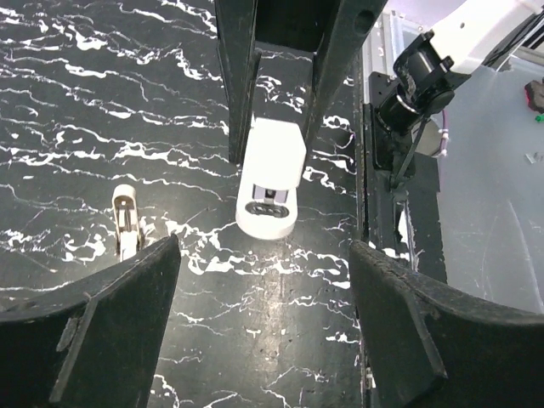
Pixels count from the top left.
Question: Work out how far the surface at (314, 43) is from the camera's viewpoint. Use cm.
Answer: Roughly 19 cm

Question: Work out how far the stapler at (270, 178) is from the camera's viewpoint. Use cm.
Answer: Roughly 13 cm

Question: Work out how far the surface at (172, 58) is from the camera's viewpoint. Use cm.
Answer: Roughly 50 cm

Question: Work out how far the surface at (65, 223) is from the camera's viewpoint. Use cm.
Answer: Roughly 37 cm

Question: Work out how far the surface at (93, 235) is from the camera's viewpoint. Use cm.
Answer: Roughly 37 cm

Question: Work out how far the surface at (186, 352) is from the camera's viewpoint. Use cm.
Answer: Roughly 35 cm

